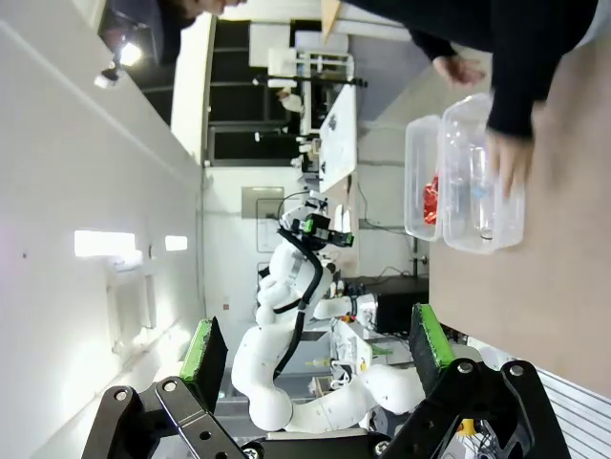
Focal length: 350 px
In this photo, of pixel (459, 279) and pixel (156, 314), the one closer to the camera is pixel (459, 279).
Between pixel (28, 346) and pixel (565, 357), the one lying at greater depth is pixel (28, 346).
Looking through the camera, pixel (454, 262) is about 90.7 centimeters away.
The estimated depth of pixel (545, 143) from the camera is 54.0 centimeters.
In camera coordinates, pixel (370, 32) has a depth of 281.9 centimeters.
